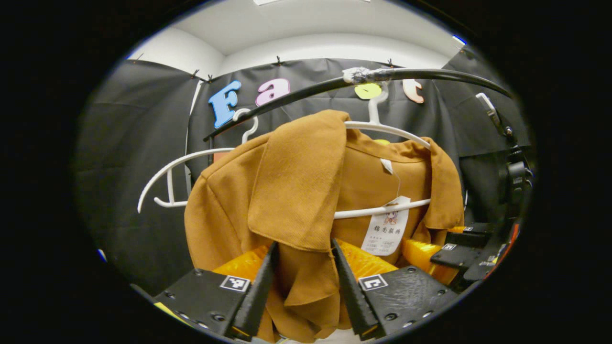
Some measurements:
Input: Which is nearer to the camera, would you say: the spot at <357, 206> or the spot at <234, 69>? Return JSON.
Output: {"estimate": "spot at <357, 206>"}
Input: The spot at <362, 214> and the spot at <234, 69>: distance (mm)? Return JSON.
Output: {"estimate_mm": 1203}
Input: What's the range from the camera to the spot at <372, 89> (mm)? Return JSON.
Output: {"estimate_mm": 644}
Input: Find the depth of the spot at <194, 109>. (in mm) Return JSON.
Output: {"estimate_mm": 701}
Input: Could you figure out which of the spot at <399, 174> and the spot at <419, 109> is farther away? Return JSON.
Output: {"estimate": "spot at <419, 109>"}
